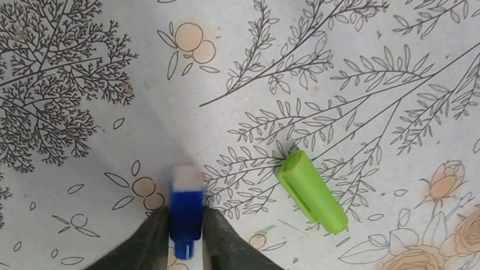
fingertips to the lime green pen cap: 49 millimeters
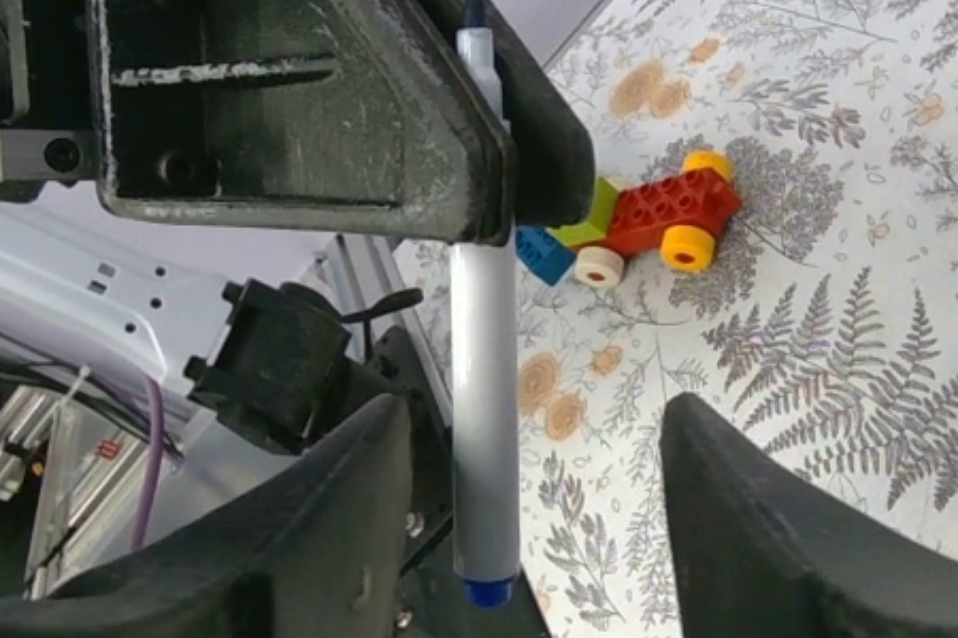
fingertips to the white pen: 33 millimeters
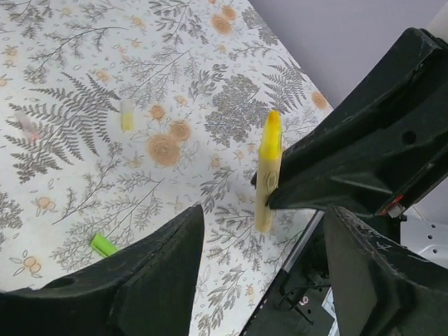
fingertips to the pale yellow pen seen at (272,140): 33 millimeters
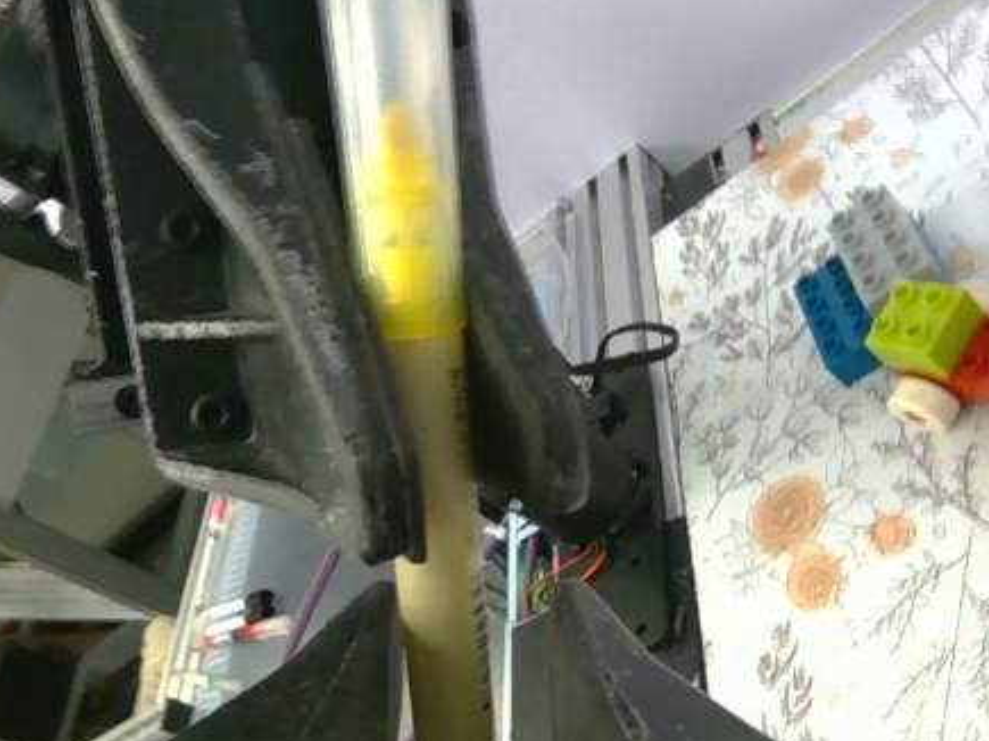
fingertips to the pale yellow pen: 82 millimeters
